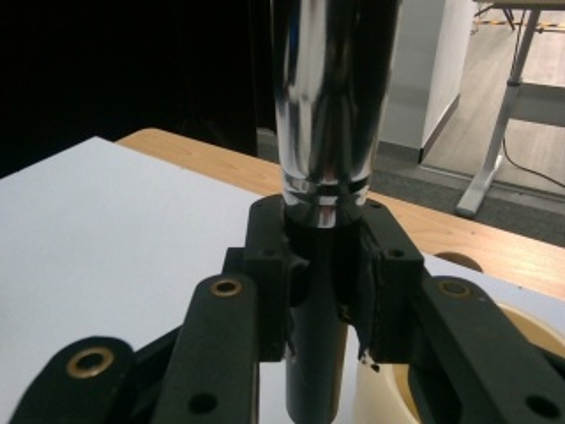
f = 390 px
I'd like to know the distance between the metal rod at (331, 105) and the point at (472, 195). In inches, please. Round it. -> 63 inches.
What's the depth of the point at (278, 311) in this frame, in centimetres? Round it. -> 8 centimetres.
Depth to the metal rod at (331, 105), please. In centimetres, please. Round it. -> 7 centimetres.
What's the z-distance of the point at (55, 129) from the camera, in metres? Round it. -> 1.05 metres.
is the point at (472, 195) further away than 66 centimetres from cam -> Yep.
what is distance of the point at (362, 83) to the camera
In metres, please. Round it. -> 0.07 metres.
